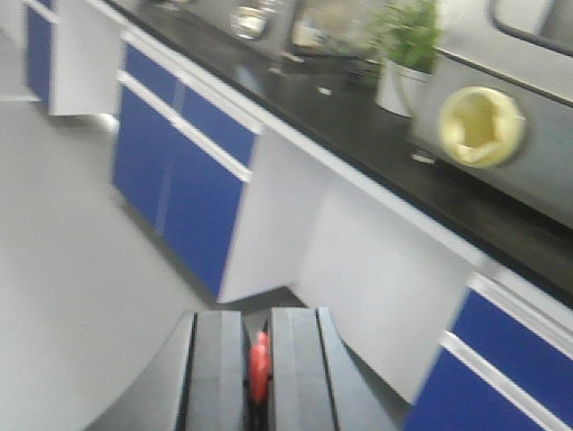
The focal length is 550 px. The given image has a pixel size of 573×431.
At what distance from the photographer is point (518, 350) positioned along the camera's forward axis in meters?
0.984

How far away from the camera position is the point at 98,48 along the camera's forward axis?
2491mm

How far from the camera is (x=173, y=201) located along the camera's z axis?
5.905 ft

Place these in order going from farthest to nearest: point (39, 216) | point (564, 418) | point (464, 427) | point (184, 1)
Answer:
point (39, 216) → point (184, 1) → point (464, 427) → point (564, 418)

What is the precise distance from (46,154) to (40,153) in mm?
24

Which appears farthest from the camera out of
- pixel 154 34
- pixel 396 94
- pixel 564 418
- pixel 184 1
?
pixel 184 1

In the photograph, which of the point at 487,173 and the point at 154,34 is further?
the point at 154,34

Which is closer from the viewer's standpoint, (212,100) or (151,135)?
(212,100)

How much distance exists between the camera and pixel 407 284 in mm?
1555

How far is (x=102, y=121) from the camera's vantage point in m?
2.796

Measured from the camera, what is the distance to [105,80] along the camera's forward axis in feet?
8.525

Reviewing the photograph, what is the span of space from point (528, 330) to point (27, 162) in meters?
2.021

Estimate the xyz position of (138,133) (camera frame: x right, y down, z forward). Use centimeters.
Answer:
(-51.7, -28.8, 190.5)

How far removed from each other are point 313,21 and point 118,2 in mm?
730

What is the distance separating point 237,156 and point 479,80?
66.1cm

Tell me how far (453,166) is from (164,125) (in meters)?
0.939

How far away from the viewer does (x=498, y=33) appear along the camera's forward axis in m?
1.062

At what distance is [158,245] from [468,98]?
4.164 ft

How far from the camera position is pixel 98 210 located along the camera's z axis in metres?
2.100

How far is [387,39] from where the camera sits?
139.0cm

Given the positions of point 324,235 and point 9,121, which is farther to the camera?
point 9,121

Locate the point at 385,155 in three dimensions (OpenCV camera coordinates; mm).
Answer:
(213, -130, 1212)

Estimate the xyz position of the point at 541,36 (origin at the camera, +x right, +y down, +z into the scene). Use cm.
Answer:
(45.6, -32.2, 102.4)
